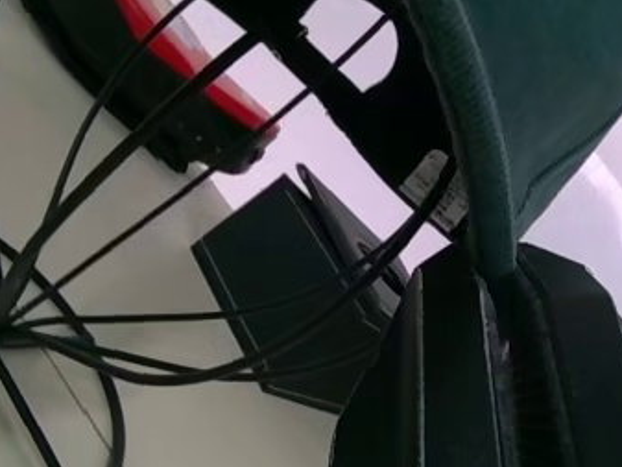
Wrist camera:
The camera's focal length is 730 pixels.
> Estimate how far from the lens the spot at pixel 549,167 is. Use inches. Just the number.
5
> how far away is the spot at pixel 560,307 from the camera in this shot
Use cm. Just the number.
7
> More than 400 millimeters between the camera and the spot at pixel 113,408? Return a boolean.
false
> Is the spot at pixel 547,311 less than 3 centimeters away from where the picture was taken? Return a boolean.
false
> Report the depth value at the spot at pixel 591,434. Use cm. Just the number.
6
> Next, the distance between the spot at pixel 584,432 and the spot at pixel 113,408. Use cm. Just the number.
26
